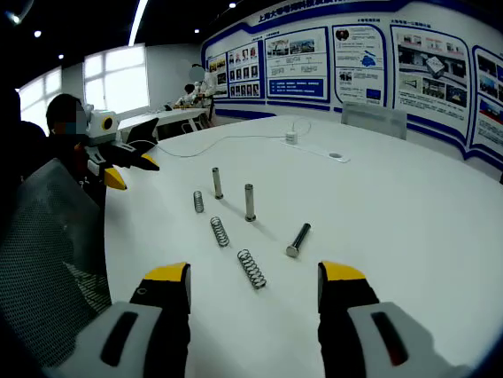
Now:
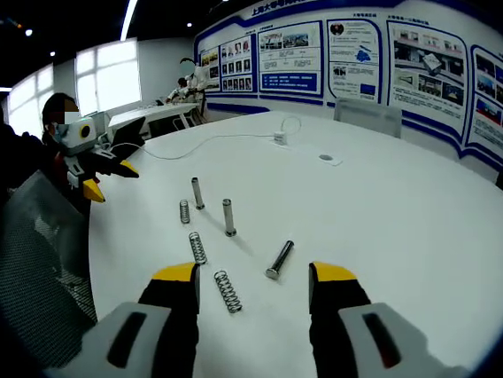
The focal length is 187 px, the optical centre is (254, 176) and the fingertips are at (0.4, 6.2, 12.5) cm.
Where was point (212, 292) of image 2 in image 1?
[235, 271]
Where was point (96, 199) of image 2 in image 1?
[117, 186]
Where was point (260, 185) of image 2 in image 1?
[275, 178]
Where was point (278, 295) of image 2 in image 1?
[298, 272]
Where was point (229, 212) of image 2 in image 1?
[250, 198]
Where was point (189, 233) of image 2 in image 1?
[211, 218]
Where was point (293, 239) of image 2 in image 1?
[309, 223]
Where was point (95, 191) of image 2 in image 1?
[117, 178]
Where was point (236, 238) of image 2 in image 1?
[255, 222]
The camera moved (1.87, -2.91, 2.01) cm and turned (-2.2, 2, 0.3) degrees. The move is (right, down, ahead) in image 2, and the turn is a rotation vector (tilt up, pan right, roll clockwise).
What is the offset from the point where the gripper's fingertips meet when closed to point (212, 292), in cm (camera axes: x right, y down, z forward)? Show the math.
Match in image 1: (235, 271)
Lens distortion: too large to triangulate
Estimated depth ≈ 18.1 cm
Right of the camera ≈ -4.8 cm
Down from the camera ≈ 13.2 cm
Offset = (right, down, depth) - fingertips = (-4.8, 13.2, 18.1) - (0.4, 6.2, 12.5) = (-5.2, 7.0, 5.6) cm
Between the fingers? no
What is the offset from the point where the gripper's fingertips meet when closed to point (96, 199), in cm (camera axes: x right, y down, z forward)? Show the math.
Match in image 1: (117, 186)
Lens distortion: too large to triangulate
Estimated depth ≈ 20.3 cm
Right of the camera ≈ -23.5 cm
Down from the camera ≈ 3.3 cm
Offset = (right, down, depth) - fingertips = (-23.5, 3.3, 20.3) - (0.4, 6.2, 12.5) = (-23.9, -2.9, 7.8) cm
Between the fingers? no
